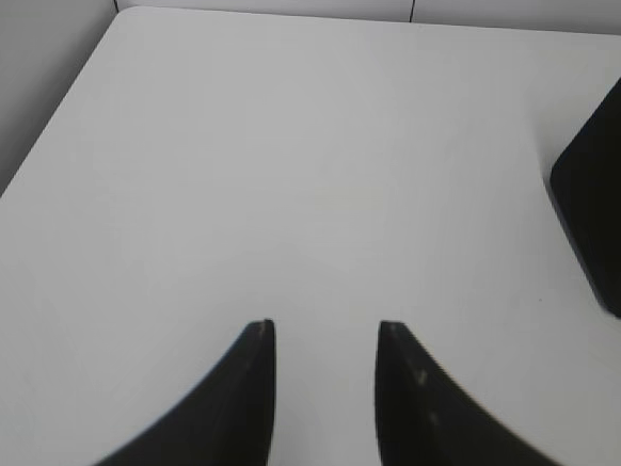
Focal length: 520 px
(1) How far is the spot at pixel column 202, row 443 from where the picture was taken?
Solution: The spot at pixel column 202, row 443 lies at roughly 2.9 inches from the camera.
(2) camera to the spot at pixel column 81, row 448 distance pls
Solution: The distance between the lens and the spot at pixel column 81, row 448 is 11.2 inches.
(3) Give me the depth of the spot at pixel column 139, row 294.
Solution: The spot at pixel column 139, row 294 appears at a camera distance of 13.7 inches.
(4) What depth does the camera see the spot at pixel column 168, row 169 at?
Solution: The spot at pixel column 168, row 169 is at a depth of 16.8 inches.
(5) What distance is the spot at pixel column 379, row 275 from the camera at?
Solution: The distance between the lens and the spot at pixel column 379, row 275 is 14.3 inches.
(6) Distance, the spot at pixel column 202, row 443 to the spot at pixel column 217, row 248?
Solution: Taking depth into account, the spot at pixel column 202, row 443 and the spot at pixel column 217, row 248 are 12.1 inches apart.
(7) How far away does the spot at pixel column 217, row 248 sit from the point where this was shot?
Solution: The distance between the lens and the spot at pixel column 217, row 248 is 14.8 inches.
